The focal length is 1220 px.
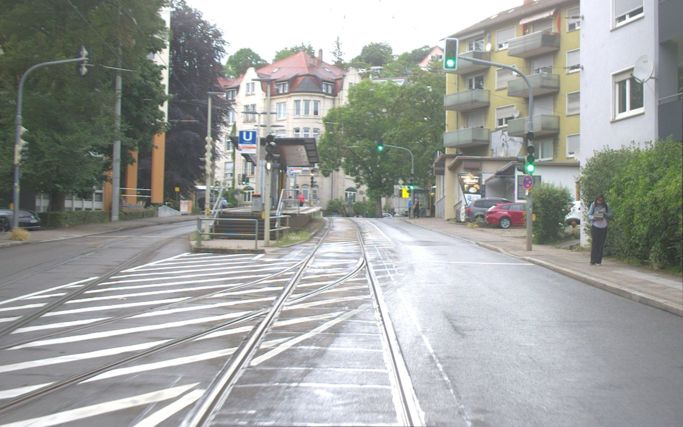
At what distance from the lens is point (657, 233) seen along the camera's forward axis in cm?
2573

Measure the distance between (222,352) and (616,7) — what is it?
2775 cm

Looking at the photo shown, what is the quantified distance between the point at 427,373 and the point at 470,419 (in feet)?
6.83

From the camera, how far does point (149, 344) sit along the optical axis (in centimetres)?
1233

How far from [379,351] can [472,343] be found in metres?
1.40

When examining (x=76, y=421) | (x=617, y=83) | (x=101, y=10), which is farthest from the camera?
(x=101, y=10)

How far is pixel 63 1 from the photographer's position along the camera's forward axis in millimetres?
53100

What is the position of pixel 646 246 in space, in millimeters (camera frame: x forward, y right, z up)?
(28973, 7294, -886)

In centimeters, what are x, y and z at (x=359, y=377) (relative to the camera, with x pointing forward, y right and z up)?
(1024, 17, -141)

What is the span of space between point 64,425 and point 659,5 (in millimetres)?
29363

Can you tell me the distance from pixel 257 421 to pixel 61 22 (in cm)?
5664

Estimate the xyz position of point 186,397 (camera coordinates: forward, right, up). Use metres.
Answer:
(9.24, -1.16, -1.42)

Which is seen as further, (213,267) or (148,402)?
(213,267)

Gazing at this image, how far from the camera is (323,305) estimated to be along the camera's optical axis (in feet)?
56.3

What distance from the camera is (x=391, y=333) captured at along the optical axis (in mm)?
14108

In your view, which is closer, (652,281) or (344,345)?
(344,345)

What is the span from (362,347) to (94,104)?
139ft

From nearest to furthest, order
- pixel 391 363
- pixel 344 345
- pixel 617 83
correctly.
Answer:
1. pixel 391 363
2. pixel 344 345
3. pixel 617 83

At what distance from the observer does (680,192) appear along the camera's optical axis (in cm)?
2415

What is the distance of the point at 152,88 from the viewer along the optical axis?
66096 millimetres

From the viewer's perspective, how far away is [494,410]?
900 centimetres

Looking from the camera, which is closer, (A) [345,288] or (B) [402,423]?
(B) [402,423]

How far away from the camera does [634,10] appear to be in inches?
1421
